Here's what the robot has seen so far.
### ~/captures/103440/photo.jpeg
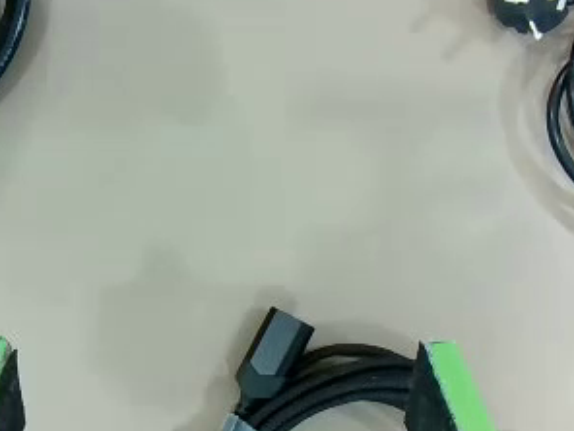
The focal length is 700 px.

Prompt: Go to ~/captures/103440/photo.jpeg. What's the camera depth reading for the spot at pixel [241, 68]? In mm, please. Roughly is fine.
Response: The spot at pixel [241, 68] sits about 265 millimetres away.

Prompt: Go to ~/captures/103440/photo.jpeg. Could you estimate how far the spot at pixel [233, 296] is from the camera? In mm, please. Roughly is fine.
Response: 259 millimetres or so.

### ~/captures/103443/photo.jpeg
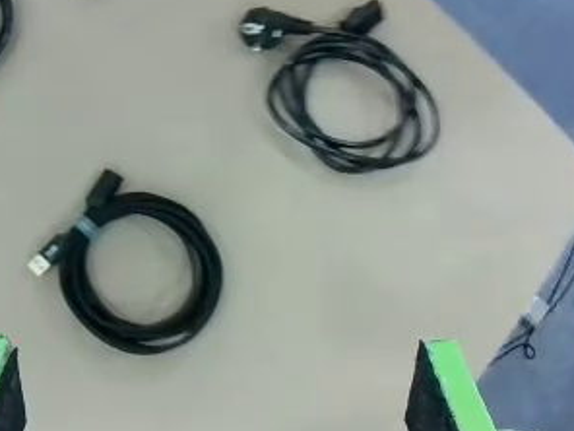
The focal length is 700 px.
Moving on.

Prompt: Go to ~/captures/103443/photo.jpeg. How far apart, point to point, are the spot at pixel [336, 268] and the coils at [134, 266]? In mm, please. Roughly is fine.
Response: The distance is about 163 millimetres.

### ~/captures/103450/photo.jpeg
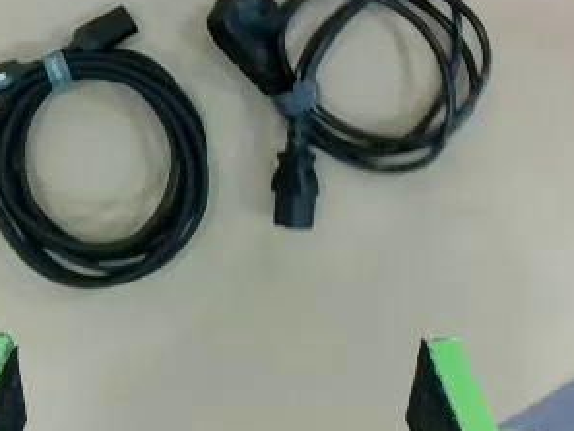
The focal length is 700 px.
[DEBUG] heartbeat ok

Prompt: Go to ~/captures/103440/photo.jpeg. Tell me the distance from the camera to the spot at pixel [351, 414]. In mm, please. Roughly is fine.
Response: Roughly 270 millimetres from the viewpoint.

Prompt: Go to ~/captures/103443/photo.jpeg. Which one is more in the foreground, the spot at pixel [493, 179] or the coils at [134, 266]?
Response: The coils at [134, 266] are closer.

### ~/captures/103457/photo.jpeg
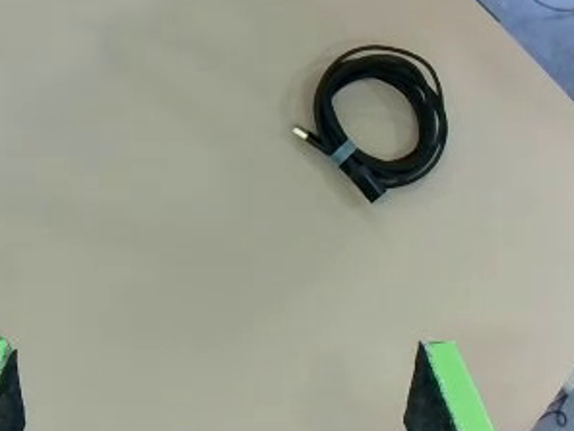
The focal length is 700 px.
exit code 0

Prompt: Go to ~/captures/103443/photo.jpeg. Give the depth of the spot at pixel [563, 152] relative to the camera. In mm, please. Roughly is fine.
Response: Depth: 654 millimetres.

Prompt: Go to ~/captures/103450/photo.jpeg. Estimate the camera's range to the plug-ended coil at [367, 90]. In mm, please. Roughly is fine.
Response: Somewhere near 414 millimetres.

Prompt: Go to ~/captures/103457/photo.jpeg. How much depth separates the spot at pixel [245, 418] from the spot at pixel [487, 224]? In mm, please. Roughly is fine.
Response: Close to 98 millimetres.

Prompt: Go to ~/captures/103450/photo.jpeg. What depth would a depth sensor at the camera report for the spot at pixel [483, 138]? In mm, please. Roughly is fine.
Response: Around 448 millimetres.

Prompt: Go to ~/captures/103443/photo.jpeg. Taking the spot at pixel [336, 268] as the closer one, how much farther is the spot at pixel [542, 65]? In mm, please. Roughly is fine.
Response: Something like 1180 millimetres.

